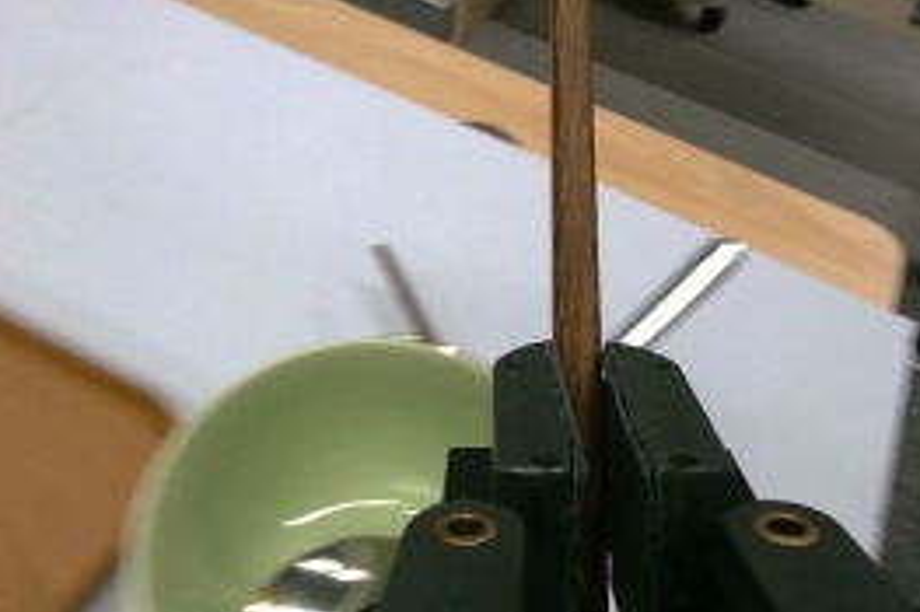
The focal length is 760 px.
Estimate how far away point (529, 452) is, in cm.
7.9
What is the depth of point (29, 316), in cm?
29.9
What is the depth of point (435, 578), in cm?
6.3
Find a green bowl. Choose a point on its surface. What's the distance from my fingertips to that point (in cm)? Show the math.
Where the fingertips would meet: at (572, 403), depth ≈ 11.2 cm
Green bowl: at (306, 463), depth ≈ 24.2 cm
Ahead = object depth - fingertip depth = 24.2 - 11.2 = 13.0 cm
Right of the fingertips ≈ -7.5 cm
Down from the fingertips ≈ 2.7 cm
Total distance = √(ahead² + right² + down²) = √(13.0² + (-7.5)² + 2.7²) = 15.2 cm
